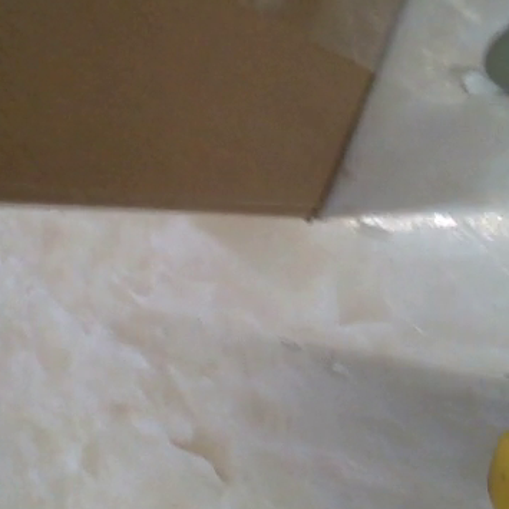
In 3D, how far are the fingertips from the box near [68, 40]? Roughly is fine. approximately 70 mm
